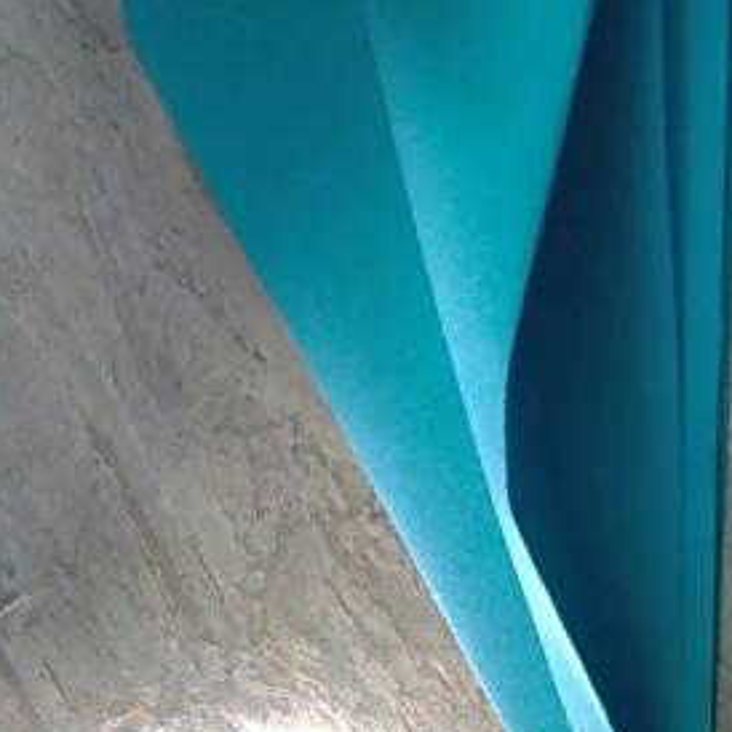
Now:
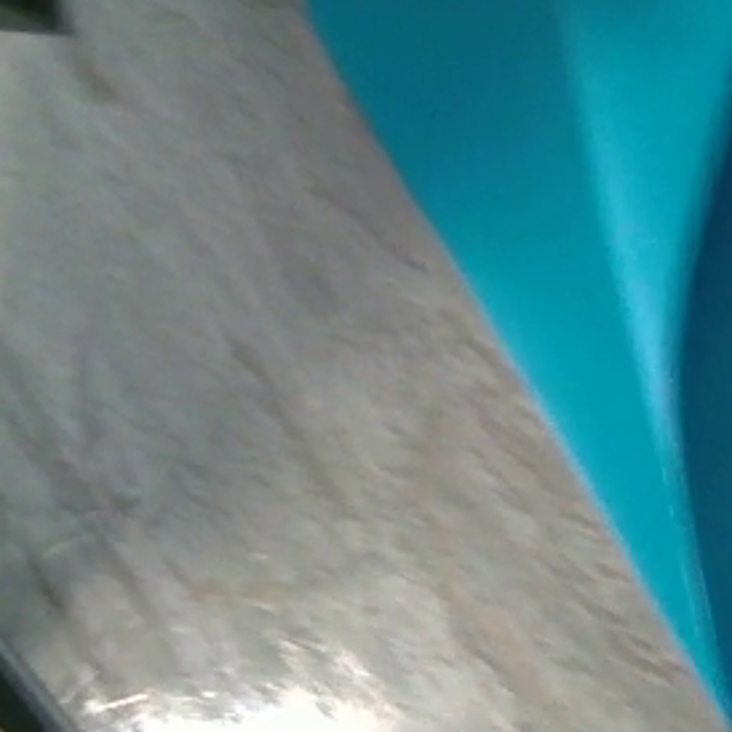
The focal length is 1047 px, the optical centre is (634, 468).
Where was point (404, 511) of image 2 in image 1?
[260, 641]
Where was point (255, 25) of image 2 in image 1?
[95, 71]
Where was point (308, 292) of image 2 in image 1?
[158, 380]
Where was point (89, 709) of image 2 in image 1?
out of view
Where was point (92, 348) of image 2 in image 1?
out of view
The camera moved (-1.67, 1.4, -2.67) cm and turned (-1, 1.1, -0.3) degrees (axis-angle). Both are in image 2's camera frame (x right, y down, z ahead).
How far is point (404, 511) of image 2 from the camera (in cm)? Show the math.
Match in image 1: (260, 641)
Lens distortion: small
Corrected for the turn = (260, 641) rotated by (1, -1.1, 0.3) degrees = (237, 621)
Parallax in x = 237 - 404 = -167 px
Pixels from centre = 237 - 634 = -397 px
Depth = (focal length × move right - pixels from centre × move ahead) / parallax = (1047 × (-1.67) - (-397) × (-2.67)) / (-167) = (-1748.49 - 1059.99) / (-167) = -2808.48 / (-167) = 16.8 cm
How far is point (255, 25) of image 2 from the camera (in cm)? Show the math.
Match in image 1: (95, 71)
Lens distortion: small
Corrected for the turn = (95, 71) rotated by (1, -1.1, 0.3) degrees = (68, 43)
Parallax in x = 68 - 255 = -187 px
Pixels from centre = 68 - 634 = -566 px
Depth = (focal length × move right - pixels from centre × move ahead) / parallax = (1047 × (-1.67) - (-566) × (-2.67)) / (-187) = (-1748.49 - 1511.22) / (-187) = -3259.71 / (-187) = 17.4 cm
